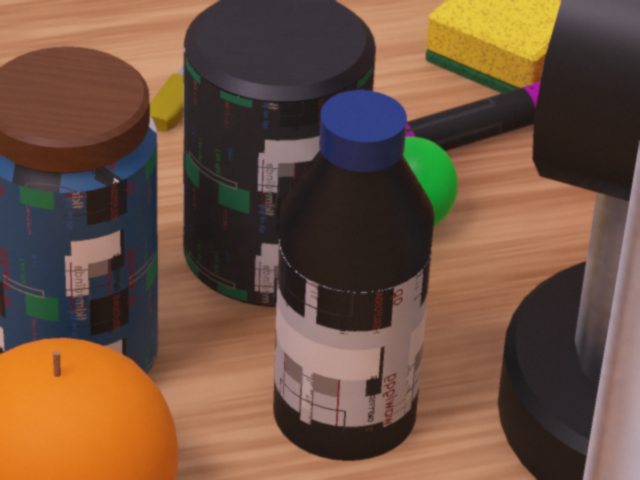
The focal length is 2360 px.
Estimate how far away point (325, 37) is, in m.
0.908
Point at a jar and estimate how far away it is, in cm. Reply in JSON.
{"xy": [78, 203], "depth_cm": 83.4}
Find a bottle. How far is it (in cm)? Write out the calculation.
Pixel: (352, 286)
Endpoints: (278, 269), (428, 281)
Apparent size = √((428 - 278)² + (281 - 269)²) = 150 px
Real size ≈ 5.4 cm
Distance from the camera = focal length × real size / apparent size = 2360 × 5.4 / 150 = 85.0 cm
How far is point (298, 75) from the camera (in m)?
0.888
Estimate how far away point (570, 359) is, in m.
0.884
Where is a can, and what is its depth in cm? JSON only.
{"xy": [257, 127], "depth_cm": 89.0}
